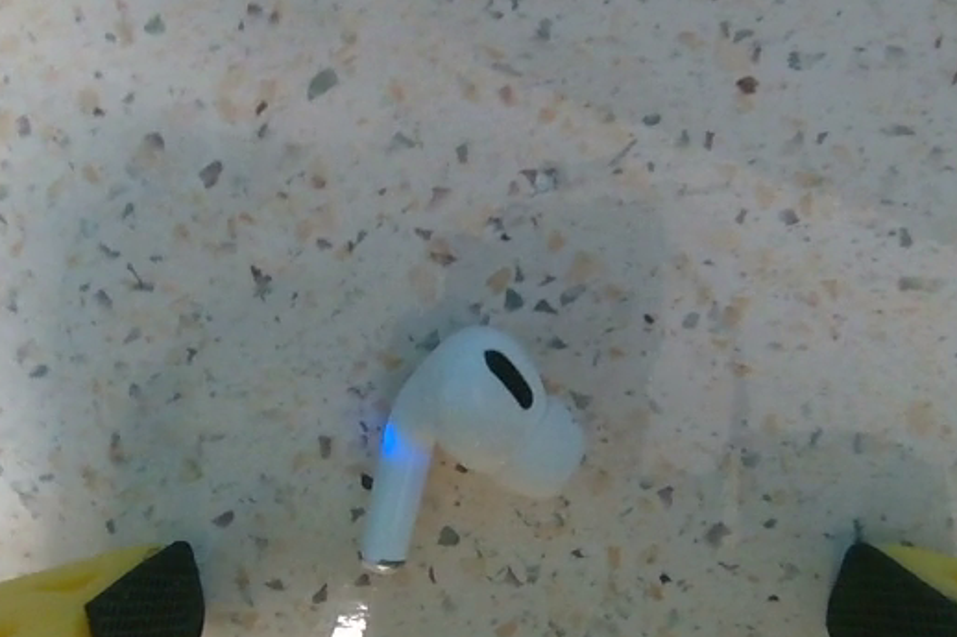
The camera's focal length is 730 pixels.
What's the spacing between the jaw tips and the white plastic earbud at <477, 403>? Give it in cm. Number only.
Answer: 2.8
